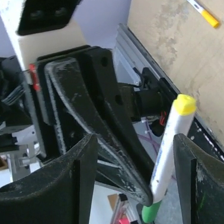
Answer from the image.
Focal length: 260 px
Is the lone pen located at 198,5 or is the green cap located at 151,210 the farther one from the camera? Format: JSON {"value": "lone pen"}
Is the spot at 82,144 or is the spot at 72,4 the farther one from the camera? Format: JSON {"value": "spot at 72,4"}
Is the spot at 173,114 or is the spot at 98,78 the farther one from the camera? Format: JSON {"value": "spot at 98,78"}
